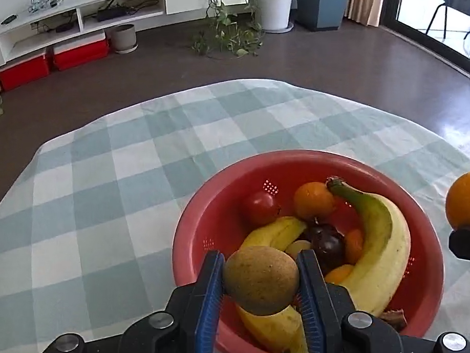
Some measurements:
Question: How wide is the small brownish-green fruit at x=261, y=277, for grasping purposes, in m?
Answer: I'd put it at 0.027 m.

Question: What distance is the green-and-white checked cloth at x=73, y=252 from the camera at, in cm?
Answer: Maybe 25.1 cm.

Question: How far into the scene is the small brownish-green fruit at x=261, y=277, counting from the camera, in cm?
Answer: 10.7 cm or so.

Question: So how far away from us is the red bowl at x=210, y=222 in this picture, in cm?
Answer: Roughly 23.7 cm from the viewpoint.

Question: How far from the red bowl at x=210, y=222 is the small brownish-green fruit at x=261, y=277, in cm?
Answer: Just about 13.5 cm.

